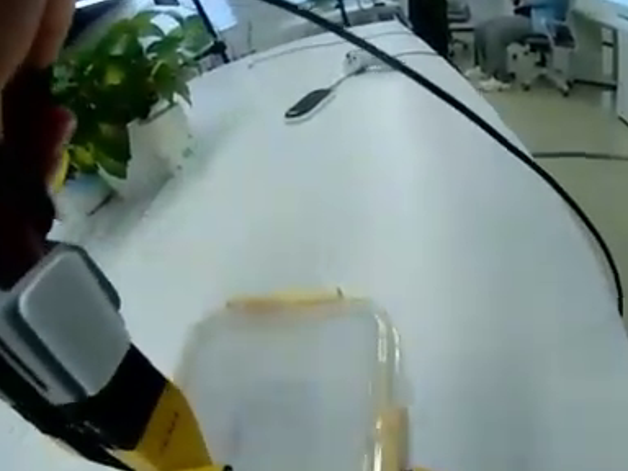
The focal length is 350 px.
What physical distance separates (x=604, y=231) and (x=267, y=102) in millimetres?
1406

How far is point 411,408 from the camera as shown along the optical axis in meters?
0.17

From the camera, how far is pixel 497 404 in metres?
0.16

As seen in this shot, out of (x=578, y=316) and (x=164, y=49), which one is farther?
(x=164, y=49)

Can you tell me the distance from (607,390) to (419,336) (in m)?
0.13

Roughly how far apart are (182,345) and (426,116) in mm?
409

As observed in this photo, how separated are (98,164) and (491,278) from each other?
1.636 ft

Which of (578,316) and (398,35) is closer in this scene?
(578,316)

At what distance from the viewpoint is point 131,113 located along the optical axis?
463mm

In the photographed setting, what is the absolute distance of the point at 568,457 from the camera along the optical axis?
0.392 feet

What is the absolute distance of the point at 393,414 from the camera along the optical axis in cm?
17.4

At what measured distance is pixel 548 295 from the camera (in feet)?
0.65

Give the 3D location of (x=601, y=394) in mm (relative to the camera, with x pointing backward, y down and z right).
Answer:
(-136, 82, 174)

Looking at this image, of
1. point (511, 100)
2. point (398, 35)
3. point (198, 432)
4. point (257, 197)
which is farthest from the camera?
point (511, 100)

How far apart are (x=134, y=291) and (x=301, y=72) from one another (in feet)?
2.31

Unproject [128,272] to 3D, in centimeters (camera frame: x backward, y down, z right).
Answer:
(-38.2, 3.6, -22.9)

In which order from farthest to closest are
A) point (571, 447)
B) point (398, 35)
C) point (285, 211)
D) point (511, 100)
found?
1. point (511, 100)
2. point (398, 35)
3. point (285, 211)
4. point (571, 447)

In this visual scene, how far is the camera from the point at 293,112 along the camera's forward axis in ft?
1.83

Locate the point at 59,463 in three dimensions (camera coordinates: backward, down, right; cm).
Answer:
(-20.3, 19.4, -24.4)

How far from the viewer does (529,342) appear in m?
0.18

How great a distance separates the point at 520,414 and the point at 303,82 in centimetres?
75.6

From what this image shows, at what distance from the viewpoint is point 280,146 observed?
488mm

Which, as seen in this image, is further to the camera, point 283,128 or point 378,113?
point 283,128
